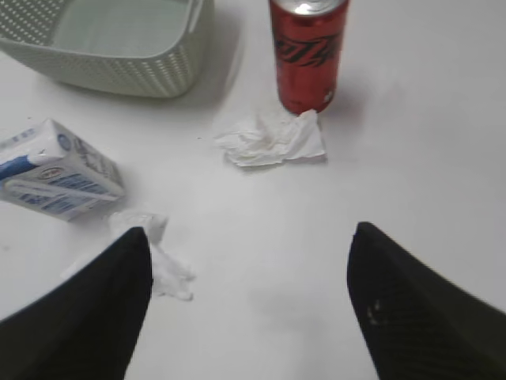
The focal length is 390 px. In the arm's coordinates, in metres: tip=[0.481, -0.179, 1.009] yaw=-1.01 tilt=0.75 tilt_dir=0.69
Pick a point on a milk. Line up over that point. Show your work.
Milk: at (55, 169)
Spot straight below the gripper: (278, 285)
Gap right in the image ≈ -0.160 m
Gap up in the image ≈ 0.083 m
Image right, in the arm's axes = (cos(yaw), sin(yaw)) = (cos(-1.01), sin(-1.01)) = (0.532, -0.847)
Image up, in the arm's axes = (-sin(yaw), cos(yaw)) = (0.847, 0.532)
Move = gap right × image right + gap up × image up = -0.160 × (0.532, -0.847) + 0.083 × (0.847, 0.532) = (-0.015, 0.180) m
Goal = tip + move = (0.481, -0.179) + (-0.015, 0.180) = (0.466, 0.001) m
Length of the move = √((-0.015)² + 0.180²) = 0.181 m
Lined up before the move (within 0.02 m)? 0.181 ≥ 0.02, so no
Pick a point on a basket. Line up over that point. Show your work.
Basket: at (111, 73)
Spot straight below the gripper: (278, 285)
Gap right in the image ≈ -0.138 m
Gap up in the image ≈ 0.180 m
Image right, in the arm's axes = (cos(yaw), sin(yaw)) = (cos(-1.01), sin(-1.01)) = (0.532, -0.847)
Image up, in the arm's axes = (-sin(yaw), cos(yaw)) = (0.847, 0.532)
Move = gap right × image right + gap up × image up = -0.138 × (0.532, -0.847) + 0.180 × (0.847, 0.532) = (0.079, 0.213) m
Goal = tip + move = (0.481, -0.179) + (0.079, 0.213) = (0.560, 0.034) m
Length of the move = √(0.079² + 0.213²) = 0.227 m
Lined up before the move (within 0.02 m)? 0.227 ≥ 0.02, so no
